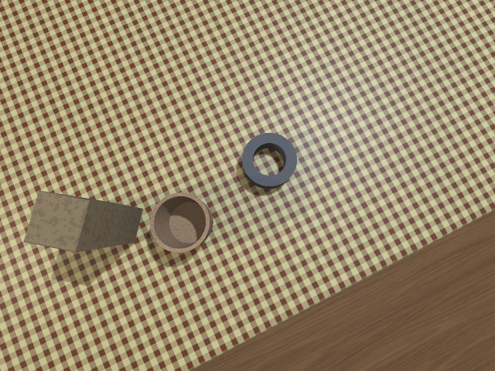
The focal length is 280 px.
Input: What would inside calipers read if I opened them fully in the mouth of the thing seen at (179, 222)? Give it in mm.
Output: 44
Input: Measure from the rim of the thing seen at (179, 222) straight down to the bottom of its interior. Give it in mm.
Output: 39
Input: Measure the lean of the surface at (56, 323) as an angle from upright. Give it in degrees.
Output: 90
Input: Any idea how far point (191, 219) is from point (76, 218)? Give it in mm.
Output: 109
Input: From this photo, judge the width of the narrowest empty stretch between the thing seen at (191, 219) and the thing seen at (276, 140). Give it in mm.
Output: 48
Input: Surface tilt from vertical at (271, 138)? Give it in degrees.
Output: 89
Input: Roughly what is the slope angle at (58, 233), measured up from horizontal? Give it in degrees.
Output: 0
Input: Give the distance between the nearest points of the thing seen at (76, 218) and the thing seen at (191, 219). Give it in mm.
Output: 24
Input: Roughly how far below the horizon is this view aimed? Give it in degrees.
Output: 82
